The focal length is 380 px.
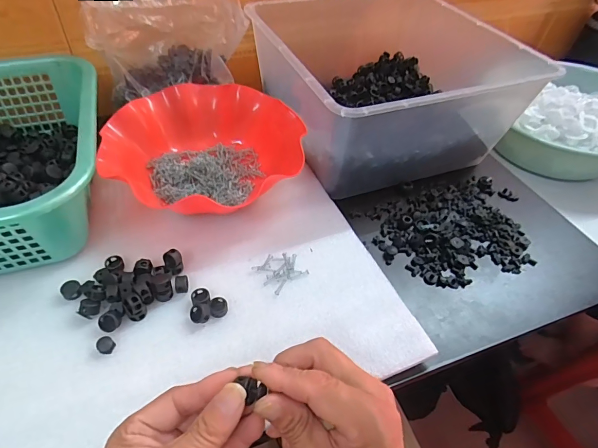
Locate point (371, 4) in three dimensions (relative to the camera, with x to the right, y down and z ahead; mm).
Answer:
(116, -354, 613)

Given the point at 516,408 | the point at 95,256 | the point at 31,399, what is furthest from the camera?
the point at 516,408

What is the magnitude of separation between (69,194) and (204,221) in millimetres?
148

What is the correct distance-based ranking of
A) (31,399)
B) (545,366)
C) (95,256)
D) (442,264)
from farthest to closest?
(545,366) → (442,264) → (95,256) → (31,399)

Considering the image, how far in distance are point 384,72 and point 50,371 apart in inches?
24.32

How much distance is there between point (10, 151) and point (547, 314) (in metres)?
0.633

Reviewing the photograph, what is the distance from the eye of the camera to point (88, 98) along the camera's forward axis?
40.2 centimetres

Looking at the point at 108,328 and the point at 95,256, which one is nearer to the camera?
the point at 108,328

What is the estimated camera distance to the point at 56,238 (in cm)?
34.4

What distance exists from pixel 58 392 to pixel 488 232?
1.512ft

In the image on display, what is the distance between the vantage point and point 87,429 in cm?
27.4

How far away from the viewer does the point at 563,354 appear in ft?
3.153

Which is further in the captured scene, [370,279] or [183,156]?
[183,156]

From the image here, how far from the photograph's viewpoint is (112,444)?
8.72 inches

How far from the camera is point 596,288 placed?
416 millimetres

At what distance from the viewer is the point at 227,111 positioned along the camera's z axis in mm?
501

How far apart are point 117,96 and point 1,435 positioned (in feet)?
1.288

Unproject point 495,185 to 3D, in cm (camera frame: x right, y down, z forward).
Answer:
(25.7, -5.1, 50.8)

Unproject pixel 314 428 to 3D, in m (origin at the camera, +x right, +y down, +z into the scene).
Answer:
(0.009, 0.126, 0.231)

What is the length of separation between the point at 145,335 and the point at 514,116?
19.46 inches

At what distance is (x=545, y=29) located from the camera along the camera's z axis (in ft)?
2.716

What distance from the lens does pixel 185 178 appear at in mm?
446
